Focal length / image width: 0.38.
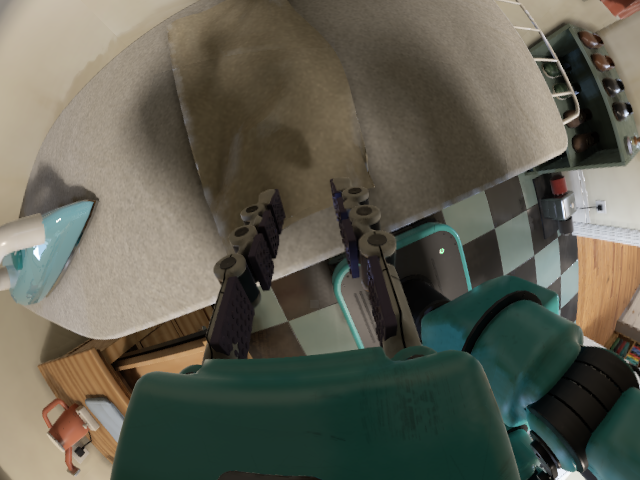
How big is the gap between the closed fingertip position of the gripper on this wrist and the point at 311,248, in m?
0.08

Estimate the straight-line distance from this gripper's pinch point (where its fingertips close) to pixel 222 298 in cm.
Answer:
8.1

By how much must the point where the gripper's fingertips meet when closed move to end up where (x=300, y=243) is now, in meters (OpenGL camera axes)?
(-0.009, -0.021, -0.072)

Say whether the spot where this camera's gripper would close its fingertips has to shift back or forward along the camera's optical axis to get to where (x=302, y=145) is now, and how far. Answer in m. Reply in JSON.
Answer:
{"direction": "forward", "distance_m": 0.059}

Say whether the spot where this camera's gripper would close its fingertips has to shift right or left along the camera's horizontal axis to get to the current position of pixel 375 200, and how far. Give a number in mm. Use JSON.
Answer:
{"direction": "right", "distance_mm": 59}

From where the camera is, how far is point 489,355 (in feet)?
0.71

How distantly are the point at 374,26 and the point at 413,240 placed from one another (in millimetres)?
773

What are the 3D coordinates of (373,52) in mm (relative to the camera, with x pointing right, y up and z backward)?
(55, 193, -196)

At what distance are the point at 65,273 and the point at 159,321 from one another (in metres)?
0.20

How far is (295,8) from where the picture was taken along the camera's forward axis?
18.7 centimetres

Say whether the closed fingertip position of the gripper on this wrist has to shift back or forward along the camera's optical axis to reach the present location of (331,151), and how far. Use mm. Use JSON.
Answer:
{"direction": "forward", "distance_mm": 60}

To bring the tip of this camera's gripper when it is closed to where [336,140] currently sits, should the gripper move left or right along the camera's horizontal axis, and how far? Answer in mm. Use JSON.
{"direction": "right", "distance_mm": 23}

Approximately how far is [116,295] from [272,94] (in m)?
0.30

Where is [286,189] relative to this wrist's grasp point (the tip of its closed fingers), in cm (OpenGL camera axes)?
(-2.1, 2.7, -6.3)

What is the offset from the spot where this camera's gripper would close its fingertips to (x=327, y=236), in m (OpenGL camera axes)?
(0.015, -0.014, -0.071)

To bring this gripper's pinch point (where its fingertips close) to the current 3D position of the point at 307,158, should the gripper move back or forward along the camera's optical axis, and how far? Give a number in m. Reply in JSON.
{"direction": "forward", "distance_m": 0.061}

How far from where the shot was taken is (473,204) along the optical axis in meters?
1.09

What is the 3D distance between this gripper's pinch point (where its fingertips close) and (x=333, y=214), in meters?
0.07

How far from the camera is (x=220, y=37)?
19.0 cm

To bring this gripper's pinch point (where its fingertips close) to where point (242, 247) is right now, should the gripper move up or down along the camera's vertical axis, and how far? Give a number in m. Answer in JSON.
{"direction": "down", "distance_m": 0.021}
